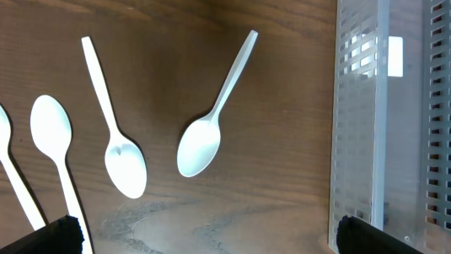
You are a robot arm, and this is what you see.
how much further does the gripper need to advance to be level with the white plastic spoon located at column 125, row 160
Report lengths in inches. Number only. 6.5
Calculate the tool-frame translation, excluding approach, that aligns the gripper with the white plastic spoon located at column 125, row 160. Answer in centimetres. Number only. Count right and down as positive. [-8.2, 7.3]
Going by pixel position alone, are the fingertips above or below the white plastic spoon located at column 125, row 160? below
